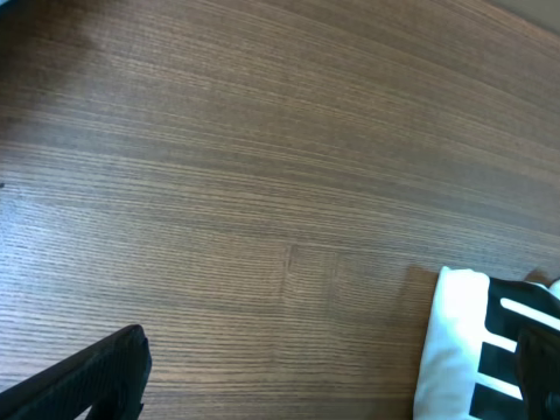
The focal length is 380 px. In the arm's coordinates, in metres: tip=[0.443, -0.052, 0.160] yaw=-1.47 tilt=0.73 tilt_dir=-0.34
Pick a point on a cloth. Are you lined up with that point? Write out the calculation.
Cloth: at (483, 308)
Going straight down, the gripper lands at: (239, 306)
Offset right in the image ≈ 0.169 m
Offset up in the image ≈ -0.001 m
Image right, in the arm's axes = (cos(yaw), sin(yaw)) = (cos(-1.47), sin(-1.47)) = (0.101, -0.995)
Image up, in the arm's axes = (-sin(yaw), cos(yaw)) = (0.995, 0.101)
Move = offset right × image right + offset up × image up = 0.169 × (0.101, -0.995) + (-0.001) × (0.995, 0.101) = (0.016, -0.168) m
Target = tip + move = (0.443, -0.052) + (0.016, -0.168) = (0.459, -0.220) m
Distance to move = √(0.016² + (-0.168)²) = 0.169 m
Lined up (within 0.02 m)? 0.169 ≥ 0.02, so no
